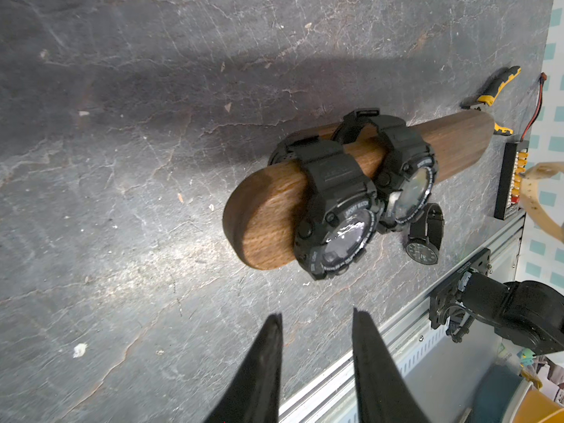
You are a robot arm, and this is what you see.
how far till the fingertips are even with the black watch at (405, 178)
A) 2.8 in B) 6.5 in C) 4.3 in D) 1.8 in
A
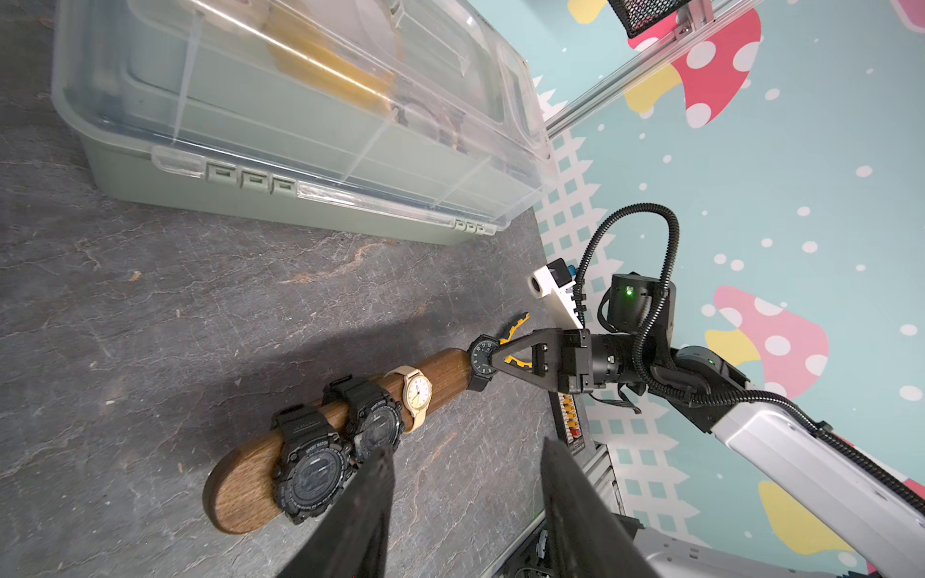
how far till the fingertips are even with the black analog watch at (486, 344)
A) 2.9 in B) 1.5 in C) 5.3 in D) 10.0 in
D
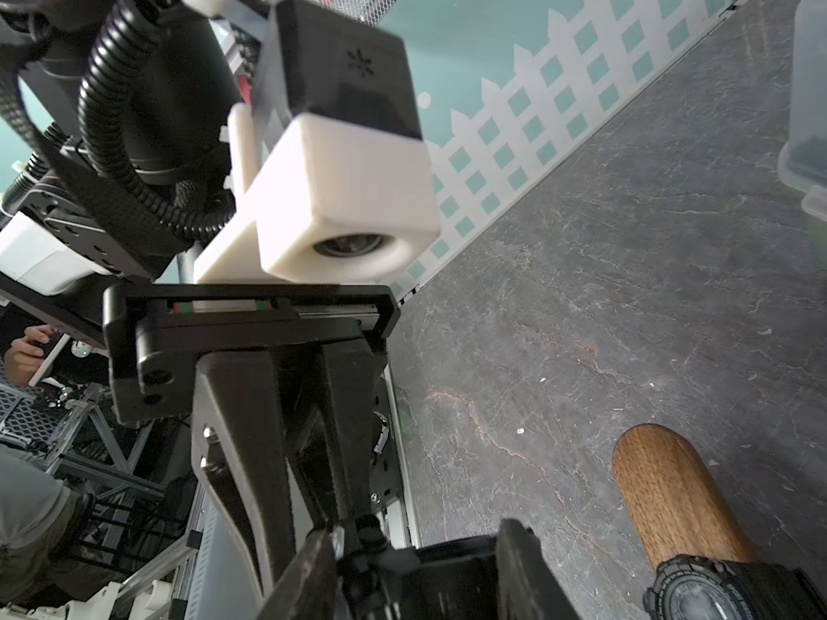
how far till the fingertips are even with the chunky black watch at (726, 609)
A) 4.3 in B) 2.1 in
B
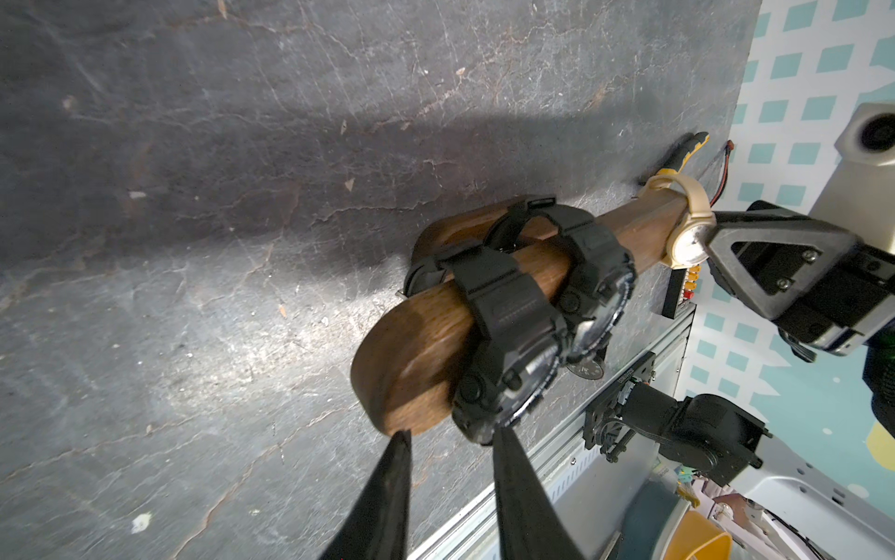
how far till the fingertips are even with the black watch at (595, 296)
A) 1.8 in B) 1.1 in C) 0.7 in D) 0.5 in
A
